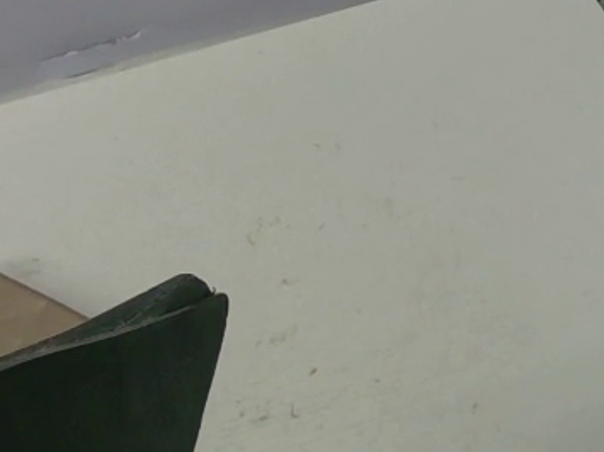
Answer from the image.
farther from camera: the point at (269, 238) than the point at (109, 395)?
Answer:
yes
How distant is the point at (269, 238) from the point at (109, 395), in millimeters? Leave out the unit.
Answer:
445
in the picture how much farther away the point at (526, 68) is than the point at (400, 432)
In millimeters, please. Leave out the unit.
Answer:
152
How far do you reckon the point at (572, 233) is from the point at (526, 68), in millimeters? Leave out the unit.
Answer:
173
